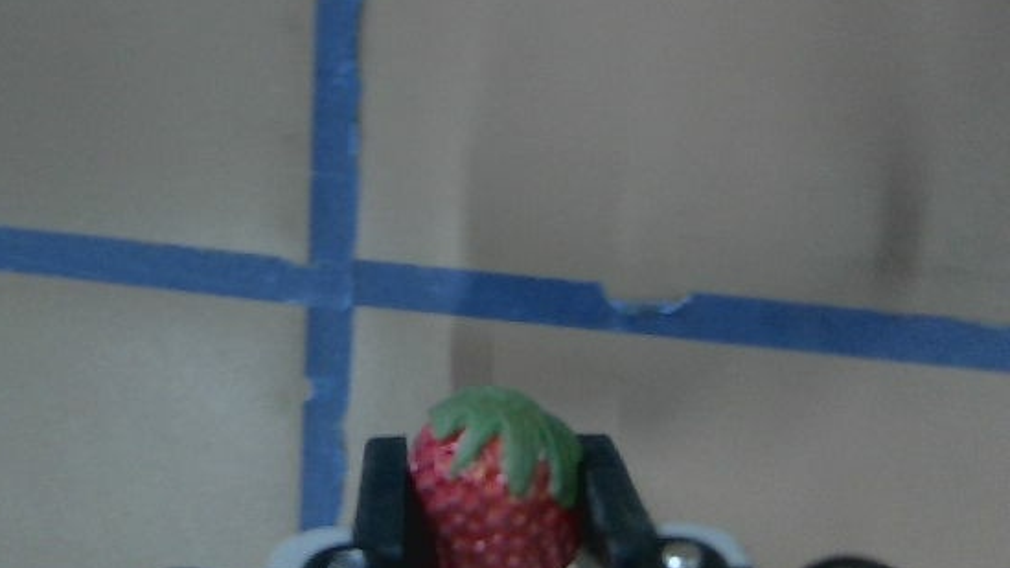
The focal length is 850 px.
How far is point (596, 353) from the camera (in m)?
0.169
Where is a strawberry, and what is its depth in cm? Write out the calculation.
Position in the image: (492, 460)
Endpoints: (422, 504), (574, 504)
Size in the image = 574 - 422 = 152 px
Real size ~ 2.4 cm
Distance = focal length * real size / size in the image = 850 * 2.4 / 152 = 13.4 cm
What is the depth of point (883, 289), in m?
0.160
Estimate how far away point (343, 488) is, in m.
0.182
